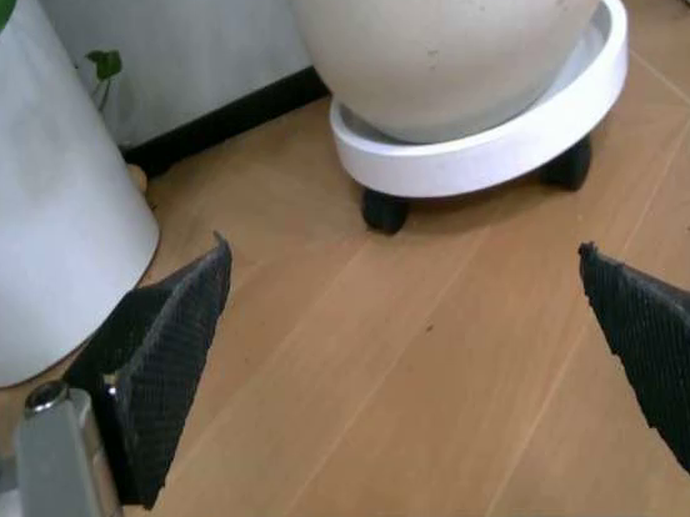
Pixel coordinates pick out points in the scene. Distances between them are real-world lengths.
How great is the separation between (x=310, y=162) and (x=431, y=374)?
45.7 cm

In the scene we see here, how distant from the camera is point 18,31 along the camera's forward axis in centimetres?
54.2

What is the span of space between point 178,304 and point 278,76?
2.998 feet

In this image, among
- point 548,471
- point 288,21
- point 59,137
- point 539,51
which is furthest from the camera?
point 288,21

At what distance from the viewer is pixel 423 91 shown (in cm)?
42.0

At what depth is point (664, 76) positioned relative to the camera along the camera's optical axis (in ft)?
1.759

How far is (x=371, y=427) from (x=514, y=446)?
0.128 metres

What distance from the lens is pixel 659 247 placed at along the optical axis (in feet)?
1.253

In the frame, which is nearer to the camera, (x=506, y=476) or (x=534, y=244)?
(x=506, y=476)

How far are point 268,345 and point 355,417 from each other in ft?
0.513

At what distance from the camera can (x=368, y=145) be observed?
1.661 ft

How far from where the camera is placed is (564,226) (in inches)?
17.48

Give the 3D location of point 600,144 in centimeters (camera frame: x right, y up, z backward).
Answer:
(33.0, 11.0, -50.3)

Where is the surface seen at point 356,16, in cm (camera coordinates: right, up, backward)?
(1.3, 18.0, -39.9)

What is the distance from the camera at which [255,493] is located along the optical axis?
39.0cm

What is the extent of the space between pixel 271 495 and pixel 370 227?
29.6 centimetres

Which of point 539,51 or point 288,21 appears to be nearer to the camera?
point 539,51

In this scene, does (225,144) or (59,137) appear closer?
(59,137)

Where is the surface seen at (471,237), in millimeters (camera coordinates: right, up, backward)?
(156, 19, -488)

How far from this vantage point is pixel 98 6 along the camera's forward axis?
90.2cm

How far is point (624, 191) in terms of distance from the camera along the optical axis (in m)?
0.441

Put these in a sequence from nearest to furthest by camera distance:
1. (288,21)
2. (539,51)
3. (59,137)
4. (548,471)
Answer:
(548,471) → (539,51) → (59,137) → (288,21)

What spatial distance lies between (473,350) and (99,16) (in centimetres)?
96.9
